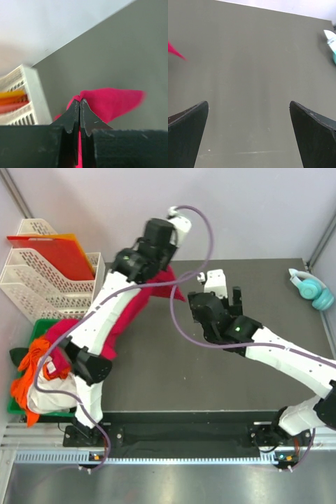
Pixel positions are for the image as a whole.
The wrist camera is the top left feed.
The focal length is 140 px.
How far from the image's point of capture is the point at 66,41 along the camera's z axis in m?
0.555

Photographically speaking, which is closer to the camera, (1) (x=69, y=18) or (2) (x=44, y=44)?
(1) (x=69, y=18)

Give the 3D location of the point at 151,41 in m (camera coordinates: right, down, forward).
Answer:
(0.216, -0.138, 0.443)

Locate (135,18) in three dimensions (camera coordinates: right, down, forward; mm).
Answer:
(176, -224, 473)

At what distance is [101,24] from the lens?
51.9 centimetres

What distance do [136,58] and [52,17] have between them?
300mm

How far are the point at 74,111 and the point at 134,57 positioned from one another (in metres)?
0.409

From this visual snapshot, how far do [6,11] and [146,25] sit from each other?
0.421 metres

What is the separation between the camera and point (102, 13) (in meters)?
0.495

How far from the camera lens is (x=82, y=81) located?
1.698 ft

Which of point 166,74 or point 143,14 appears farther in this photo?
point 143,14

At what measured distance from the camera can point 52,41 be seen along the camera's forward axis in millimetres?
519

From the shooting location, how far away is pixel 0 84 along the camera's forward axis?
1.914 feet

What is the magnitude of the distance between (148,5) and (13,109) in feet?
1.960

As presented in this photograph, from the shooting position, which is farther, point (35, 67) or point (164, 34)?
point (35, 67)

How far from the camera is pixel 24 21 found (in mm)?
393

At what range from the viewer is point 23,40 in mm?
454
